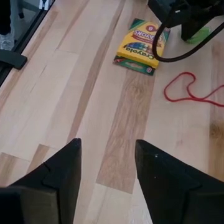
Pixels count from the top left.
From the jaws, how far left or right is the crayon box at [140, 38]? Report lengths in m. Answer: 0.079 meters right.
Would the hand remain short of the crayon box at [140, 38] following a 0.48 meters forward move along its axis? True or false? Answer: False.
